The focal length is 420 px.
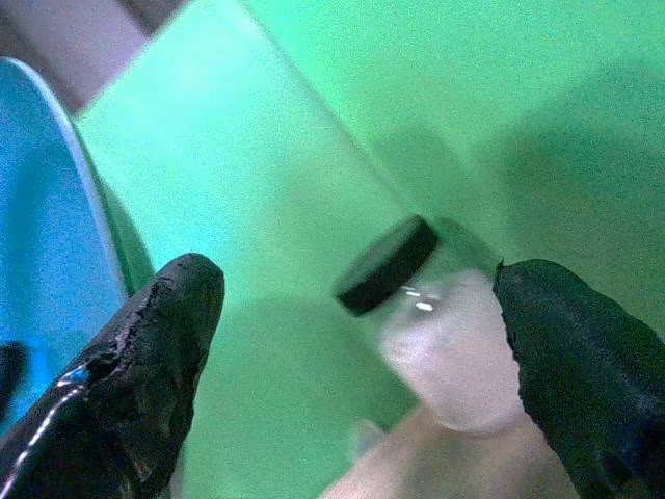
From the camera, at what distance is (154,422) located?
0.07 m

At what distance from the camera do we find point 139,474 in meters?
0.06

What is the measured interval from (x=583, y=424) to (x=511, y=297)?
31mm

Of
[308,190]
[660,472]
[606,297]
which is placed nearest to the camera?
[660,472]

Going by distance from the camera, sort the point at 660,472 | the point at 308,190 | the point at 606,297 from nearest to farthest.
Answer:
the point at 660,472 < the point at 606,297 < the point at 308,190

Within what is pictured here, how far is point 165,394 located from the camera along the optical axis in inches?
2.64

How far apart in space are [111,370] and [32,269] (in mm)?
205

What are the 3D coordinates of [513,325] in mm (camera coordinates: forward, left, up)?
(93, -41, -18)

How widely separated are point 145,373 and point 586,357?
0.07m

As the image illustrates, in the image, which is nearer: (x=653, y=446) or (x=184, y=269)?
(x=653, y=446)

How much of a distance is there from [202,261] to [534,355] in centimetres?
7.4

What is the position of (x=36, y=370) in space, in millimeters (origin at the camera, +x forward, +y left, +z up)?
(235, 165, -69)

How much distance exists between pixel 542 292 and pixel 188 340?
0.07 meters

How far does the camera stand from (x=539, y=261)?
0.309 ft

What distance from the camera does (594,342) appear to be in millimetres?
69

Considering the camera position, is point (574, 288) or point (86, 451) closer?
point (86, 451)

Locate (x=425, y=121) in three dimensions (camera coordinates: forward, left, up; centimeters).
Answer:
(25.3, -5.7, 7.6)

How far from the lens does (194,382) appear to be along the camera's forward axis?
0.08 meters

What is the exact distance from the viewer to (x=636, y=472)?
0.195 ft

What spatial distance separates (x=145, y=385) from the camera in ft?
0.21

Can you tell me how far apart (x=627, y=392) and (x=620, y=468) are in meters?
0.01

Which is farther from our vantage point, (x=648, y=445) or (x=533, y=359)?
(x=533, y=359)

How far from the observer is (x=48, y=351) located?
231mm
